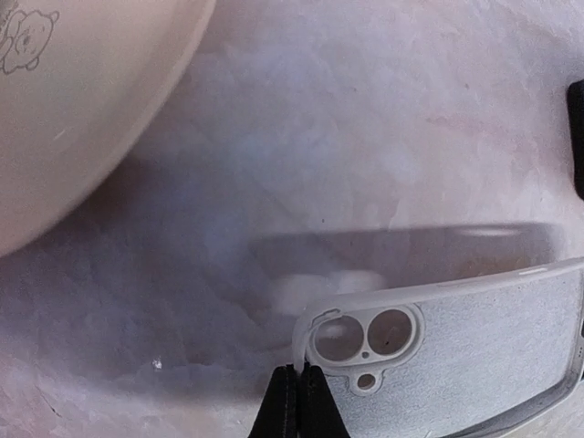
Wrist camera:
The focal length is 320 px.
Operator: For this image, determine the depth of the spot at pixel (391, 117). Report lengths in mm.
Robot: Approx. 119 millimetres.
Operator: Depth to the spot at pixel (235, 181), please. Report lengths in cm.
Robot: Approx. 11.2 centimetres.
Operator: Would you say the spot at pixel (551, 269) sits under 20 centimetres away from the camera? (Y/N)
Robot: Y.
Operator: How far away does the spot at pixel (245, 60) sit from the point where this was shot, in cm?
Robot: Approx. 11.1 centimetres.
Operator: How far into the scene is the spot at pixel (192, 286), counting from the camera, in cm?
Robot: Approx. 11.1 centimetres.
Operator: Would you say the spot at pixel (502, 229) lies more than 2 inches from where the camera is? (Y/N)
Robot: Y.
